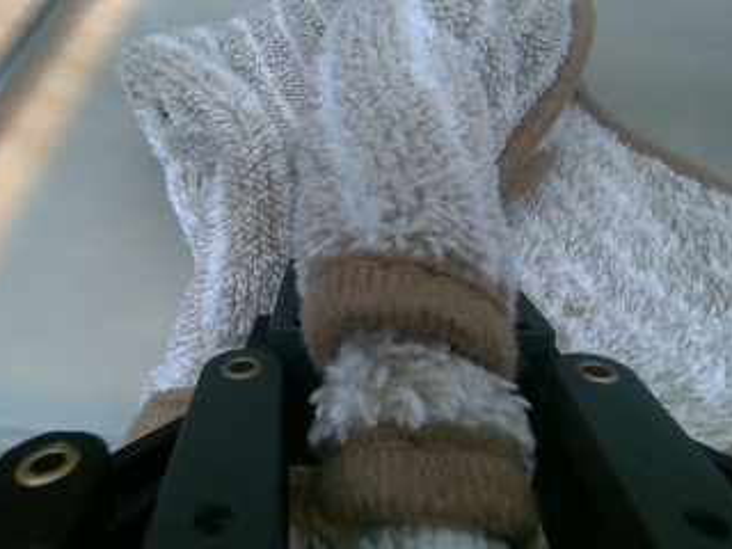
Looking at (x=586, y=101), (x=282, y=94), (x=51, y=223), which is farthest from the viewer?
(x=586, y=101)

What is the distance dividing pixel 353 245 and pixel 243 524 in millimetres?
40

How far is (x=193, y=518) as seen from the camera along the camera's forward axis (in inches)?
1.87

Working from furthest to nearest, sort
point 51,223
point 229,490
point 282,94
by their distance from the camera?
point 51,223, point 282,94, point 229,490

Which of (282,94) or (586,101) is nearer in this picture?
(282,94)

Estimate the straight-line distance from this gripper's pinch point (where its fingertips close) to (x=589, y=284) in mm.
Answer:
47

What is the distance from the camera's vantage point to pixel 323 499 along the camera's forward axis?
0.063 metres

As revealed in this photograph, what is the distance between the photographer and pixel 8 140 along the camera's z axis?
153 mm

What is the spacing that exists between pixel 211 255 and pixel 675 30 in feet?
0.663

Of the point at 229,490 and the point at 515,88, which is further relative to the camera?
the point at 515,88

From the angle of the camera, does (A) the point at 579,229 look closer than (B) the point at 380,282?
No

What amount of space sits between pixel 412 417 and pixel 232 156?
0.216ft

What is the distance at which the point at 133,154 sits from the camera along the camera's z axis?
0.152 metres

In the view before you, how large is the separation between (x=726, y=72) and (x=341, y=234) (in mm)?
185

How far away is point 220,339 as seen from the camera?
0.093m

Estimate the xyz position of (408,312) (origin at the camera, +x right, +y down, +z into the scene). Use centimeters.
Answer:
(0.6, 0.5, 6.7)

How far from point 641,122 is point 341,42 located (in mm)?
119

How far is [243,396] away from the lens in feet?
0.220

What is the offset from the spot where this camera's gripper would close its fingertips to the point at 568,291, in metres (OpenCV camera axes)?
(0.042, -0.003, 0.004)

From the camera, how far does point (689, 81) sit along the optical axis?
179mm

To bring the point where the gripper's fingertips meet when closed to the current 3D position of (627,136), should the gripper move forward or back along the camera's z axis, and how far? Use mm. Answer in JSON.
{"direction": "forward", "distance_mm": 47}

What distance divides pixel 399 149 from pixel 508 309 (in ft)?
0.101

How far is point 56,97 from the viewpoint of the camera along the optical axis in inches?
6.51

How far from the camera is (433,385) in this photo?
0.213 feet

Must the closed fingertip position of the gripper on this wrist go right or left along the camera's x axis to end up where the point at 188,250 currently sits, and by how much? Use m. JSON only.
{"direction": "left", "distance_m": 0.052}

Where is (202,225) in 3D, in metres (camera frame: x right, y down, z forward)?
(-0.035, -0.010, 0.105)

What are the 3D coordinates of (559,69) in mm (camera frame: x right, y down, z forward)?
(49, -52, 128)
